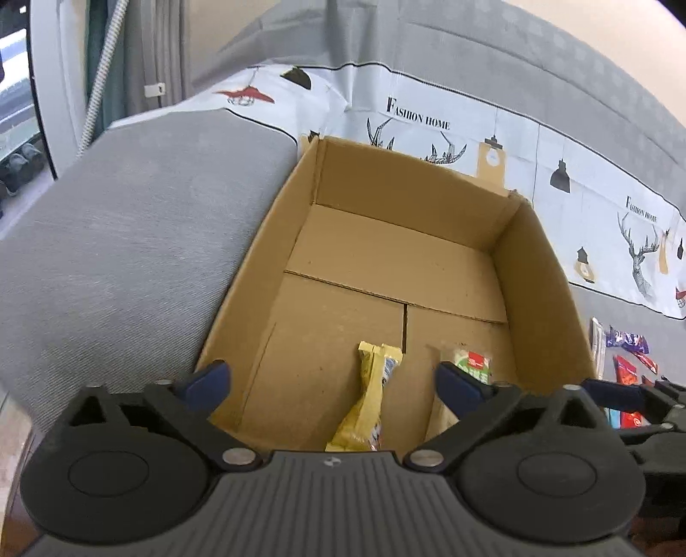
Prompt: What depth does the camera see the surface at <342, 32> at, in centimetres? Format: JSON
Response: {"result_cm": 44}

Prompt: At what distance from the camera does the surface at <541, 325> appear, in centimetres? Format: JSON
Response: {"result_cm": 28}

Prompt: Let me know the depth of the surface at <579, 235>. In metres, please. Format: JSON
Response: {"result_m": 0.50}

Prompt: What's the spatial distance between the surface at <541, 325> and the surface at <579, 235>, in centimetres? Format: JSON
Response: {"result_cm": 38}

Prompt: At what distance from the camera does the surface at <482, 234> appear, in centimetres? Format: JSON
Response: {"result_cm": 40}

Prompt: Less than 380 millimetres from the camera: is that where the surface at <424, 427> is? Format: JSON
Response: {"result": true}

